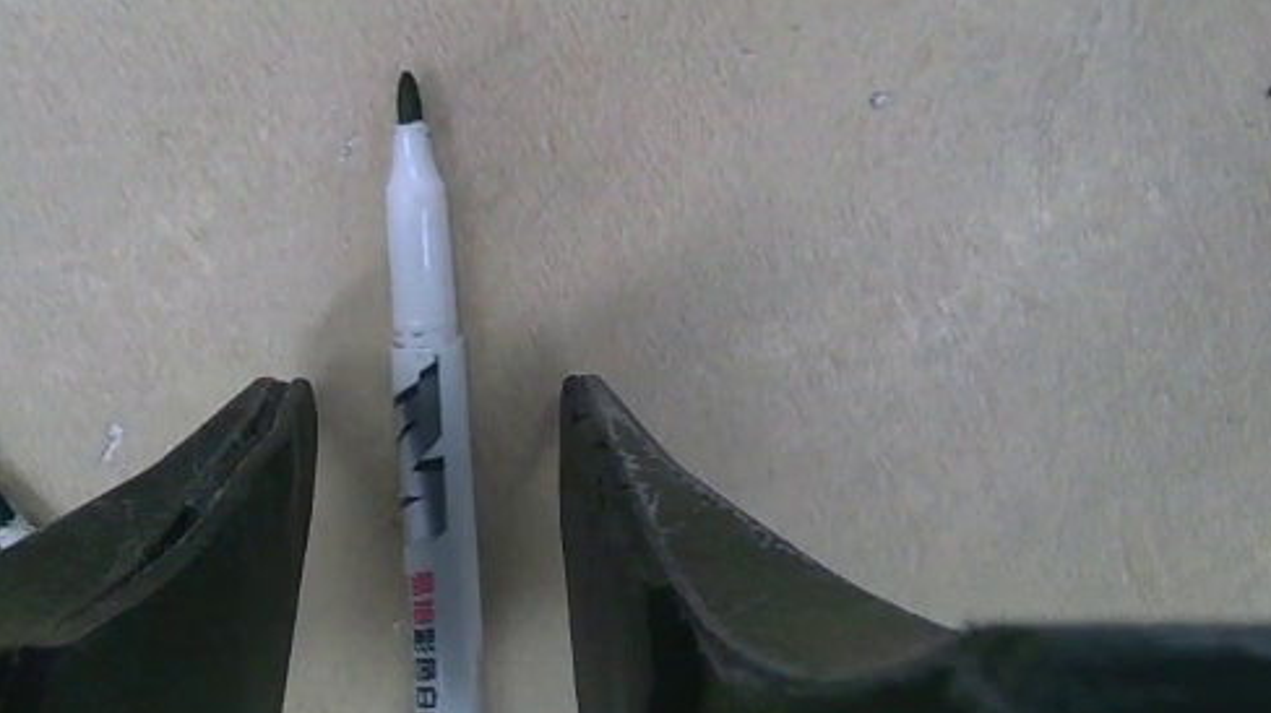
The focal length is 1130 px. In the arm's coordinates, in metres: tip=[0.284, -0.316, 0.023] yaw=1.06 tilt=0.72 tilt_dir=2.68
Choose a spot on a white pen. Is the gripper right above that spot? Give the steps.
White pen: pixel (418, 243)
Going straight down, the gripper lands at: (439, 386)
Offset right in the image ≈ -0.003 m
Offset up in the image ≈ 0.020 m
Image right, in the arm's axes = (cos(yaw), sin(yaw)) = (cos(1.06), sin(1.06)) = (0.489, 0.872)
Image up, in the arm's axes = (-sin(yaw), cos(yaw)) = (-0.872, 0.489)
Move = offset right × image right + offset up × image up = -0.003 × (0.489, 0.872) + 0.020 × (-0.872, 0.489) = (-0.019, 0.007) m
Target = tip + move = (0.284, -0.316) + (-0.019, 0.007) = (0.265, -0.309) m
Distance to move = √((-0.019)² + 0.007²) = 0.02025 m
Lined up (within 0.02 m)? 0.02025 ≥ 0.02, so no
